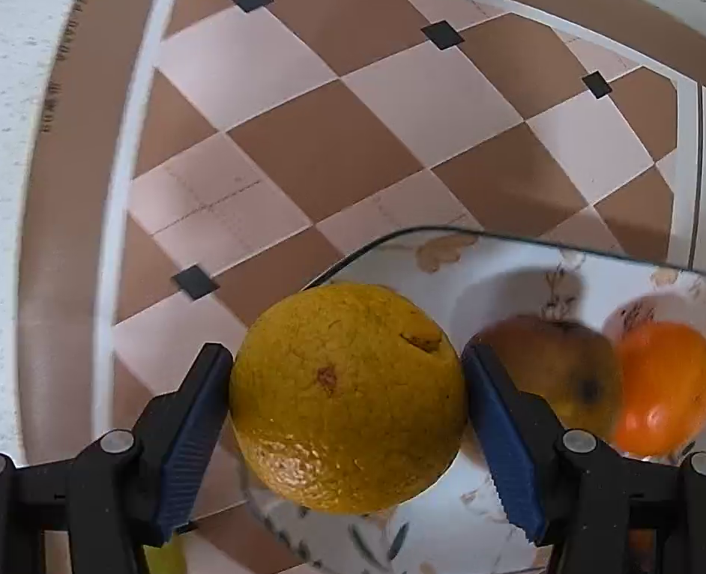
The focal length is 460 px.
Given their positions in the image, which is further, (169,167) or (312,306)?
(169,167)

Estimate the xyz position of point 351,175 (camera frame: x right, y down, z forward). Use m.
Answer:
(-0.001, -0.043, 0.175)

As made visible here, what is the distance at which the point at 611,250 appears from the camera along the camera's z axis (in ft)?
0.644

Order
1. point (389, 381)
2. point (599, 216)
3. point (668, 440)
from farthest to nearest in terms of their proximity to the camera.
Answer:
point (599, 216) > point (668, 440) > point (389, 381)

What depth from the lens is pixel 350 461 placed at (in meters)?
0.092

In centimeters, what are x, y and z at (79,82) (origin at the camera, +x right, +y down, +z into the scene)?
(-11.5, -8.2, 15.3)

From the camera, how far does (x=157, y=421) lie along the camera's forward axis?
0.080m

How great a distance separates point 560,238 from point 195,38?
0.179 m

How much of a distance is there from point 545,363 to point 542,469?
0.069 meters

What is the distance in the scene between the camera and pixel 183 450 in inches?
3.02

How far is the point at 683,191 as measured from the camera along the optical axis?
0.199 m

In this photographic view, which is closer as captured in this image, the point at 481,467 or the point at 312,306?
the point at 312,306

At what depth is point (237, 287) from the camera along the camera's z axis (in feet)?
0.576

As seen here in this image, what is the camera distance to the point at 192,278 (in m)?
0.173

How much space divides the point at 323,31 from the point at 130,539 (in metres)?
0.179

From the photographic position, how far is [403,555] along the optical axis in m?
0.183

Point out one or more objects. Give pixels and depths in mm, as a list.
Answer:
- pear [554,364]: 131 mm
- orange [667,383]: 153 mm
- floral plate [499,261]: 164 mm
- yellow-orange citrus [345,397]: 91 mm
- checkered mat [341,125]: 171 mm

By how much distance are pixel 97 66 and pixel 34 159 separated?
4.8 cm
